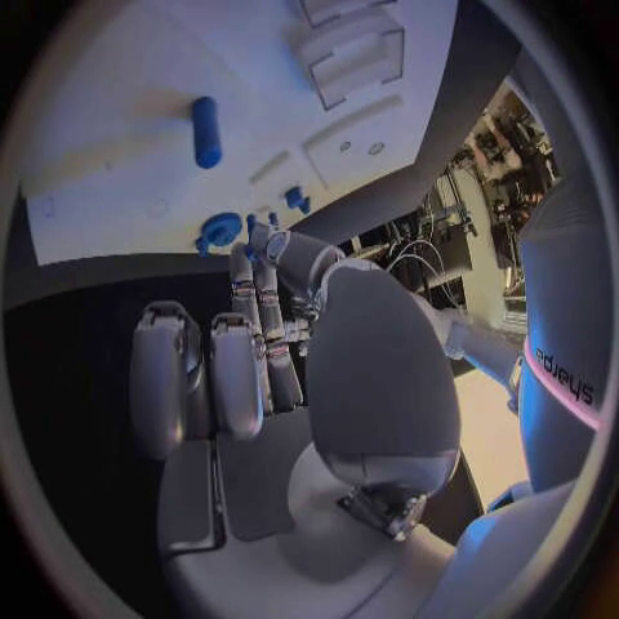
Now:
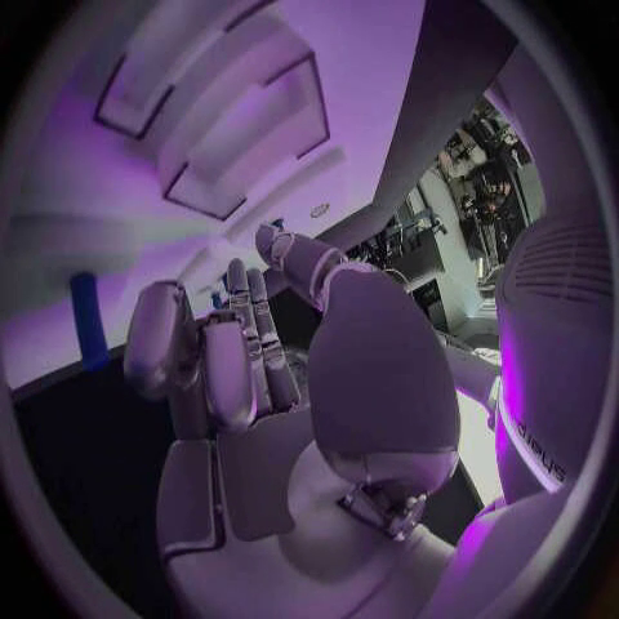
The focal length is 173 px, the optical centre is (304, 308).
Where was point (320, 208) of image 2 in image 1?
[377, 146]
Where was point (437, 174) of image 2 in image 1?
[471, 174]
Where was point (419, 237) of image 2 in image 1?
[450, 232]
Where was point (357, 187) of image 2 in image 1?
[405, 139]
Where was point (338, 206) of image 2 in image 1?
[388, 155]
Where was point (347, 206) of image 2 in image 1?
[394, 158]
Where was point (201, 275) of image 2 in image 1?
[270, 184]
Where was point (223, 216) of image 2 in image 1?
[326, 107]
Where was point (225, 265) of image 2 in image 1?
[292, 180]
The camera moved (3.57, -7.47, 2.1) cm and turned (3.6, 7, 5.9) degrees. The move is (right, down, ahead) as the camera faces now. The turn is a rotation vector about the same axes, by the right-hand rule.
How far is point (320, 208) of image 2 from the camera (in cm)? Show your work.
Match in image 1: (377, 146)
Lens distortion: too large to triangulate
Depth by eye ≈ 17.4 cm
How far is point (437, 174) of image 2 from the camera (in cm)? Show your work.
Match in image 1: (471, 174)
Lens distortion: too large to triangulate
Depth by eye ≈ 202.2 cm
